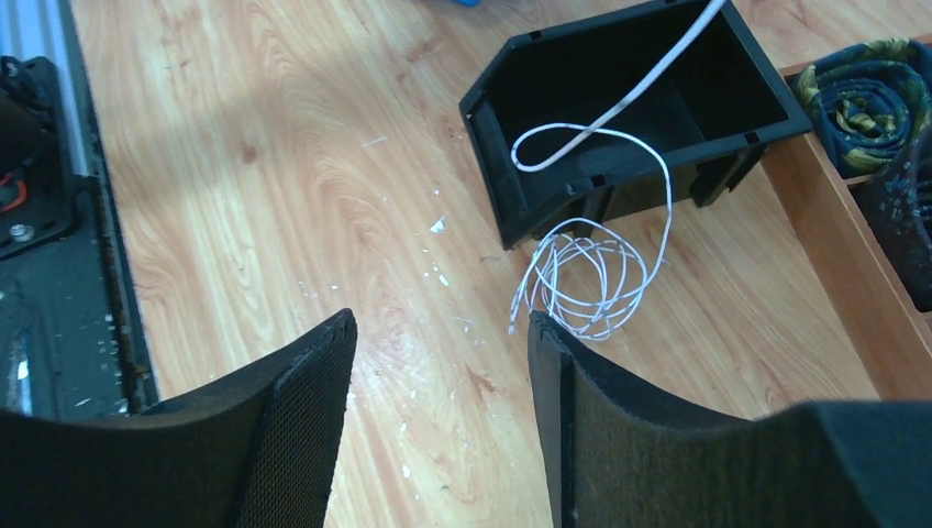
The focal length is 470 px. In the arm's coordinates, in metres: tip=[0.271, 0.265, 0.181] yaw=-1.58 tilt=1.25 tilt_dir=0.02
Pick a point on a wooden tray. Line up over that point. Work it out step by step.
Wooden tray: at (885, 323)
Where the gripper would land: (472, 389)
Offset right in the picture ≈ 0.237 m
Offset up in the picture ≈ 0.030 m
Picture right, in the arm's axes = (cos(yaw), sin(yaw)) = (cos(-1.58), sin(-1.58)) = (-0.009, -1.000)
Picture up, in the arm's axes = (-sin(yaw), cos(yaw)) = (1.000, -0.009)
Move = offset right × picture right + offset up × picture up = 0.237 × (-0.009, -1.000) + 0.030 × (1.000, -0.009) = (0.028, -0.237) m
Goal = tip + move = (0.271, 0.265) + (0.028, -0.237) = (0.299, 0.028) m
Distance to move = √(0.028² + (-0.237)²) = 0.239 m
Lined up already (within 0.02 m)? 0.239 ≥ 0.02, so no
